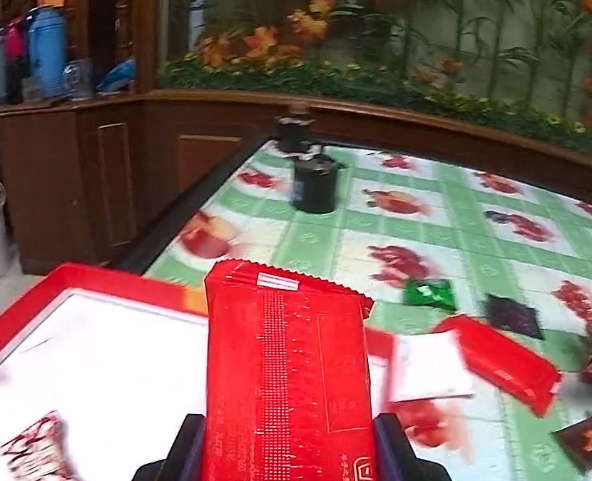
depth of pixel 476,67: 1.4 m.
pixel 435,150 depth from viewpoint: 1.4 m.
farther target (pixel 377,95, pixel 221,344): Pixel 377,95.
estimated 3D distance, pixel 476,67 to pixel 377,95: 0.4 m.
pixel 57,143 camera depth: 1.4 m.
